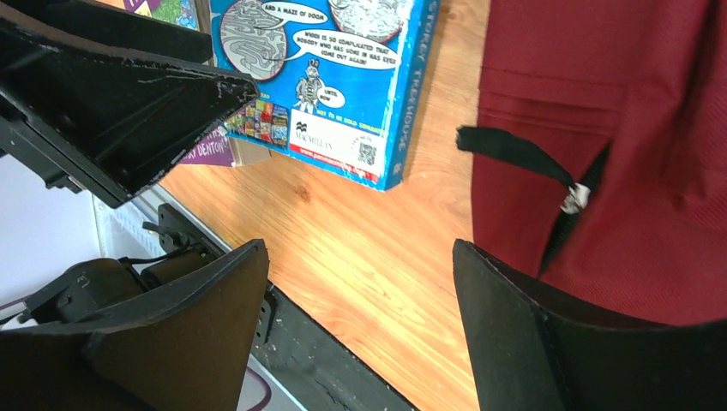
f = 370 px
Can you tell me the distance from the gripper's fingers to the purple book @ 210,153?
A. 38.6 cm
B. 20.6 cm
B. 20.6 cm

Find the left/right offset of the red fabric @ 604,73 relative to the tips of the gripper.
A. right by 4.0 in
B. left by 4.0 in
A. right by 4.0 in

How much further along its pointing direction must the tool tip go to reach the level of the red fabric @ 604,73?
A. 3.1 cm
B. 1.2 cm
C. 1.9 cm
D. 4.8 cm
D. 4.8 cm

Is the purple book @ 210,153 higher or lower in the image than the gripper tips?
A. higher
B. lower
A. higher

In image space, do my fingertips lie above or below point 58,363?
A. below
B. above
B. above

